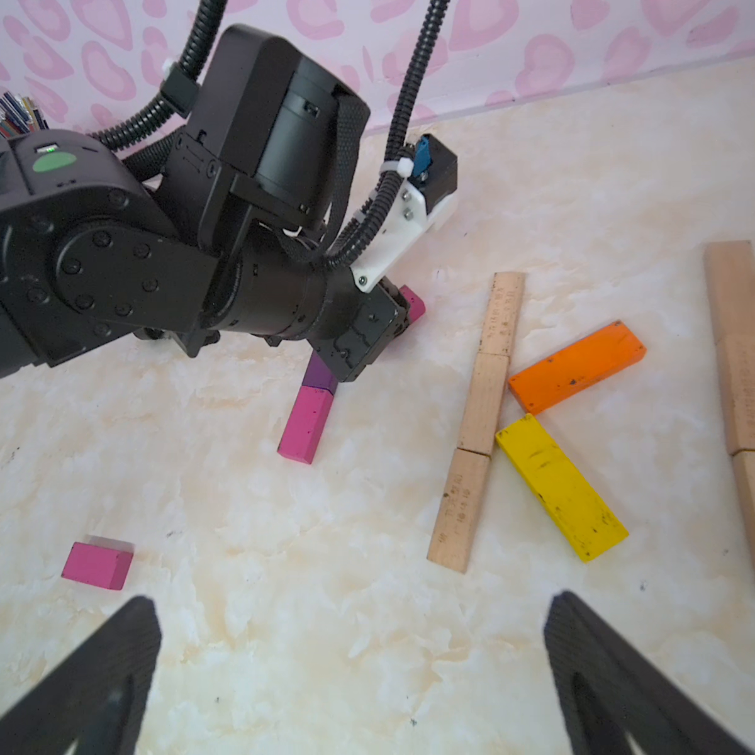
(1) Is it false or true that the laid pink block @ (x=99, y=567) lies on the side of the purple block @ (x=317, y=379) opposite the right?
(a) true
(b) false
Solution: a
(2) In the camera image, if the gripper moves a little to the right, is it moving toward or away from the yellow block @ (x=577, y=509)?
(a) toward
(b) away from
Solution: a
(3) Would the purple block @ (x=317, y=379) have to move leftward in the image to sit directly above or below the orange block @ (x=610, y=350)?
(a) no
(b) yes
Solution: a
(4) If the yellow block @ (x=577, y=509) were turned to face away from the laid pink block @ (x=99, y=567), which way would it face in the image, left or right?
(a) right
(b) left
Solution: a
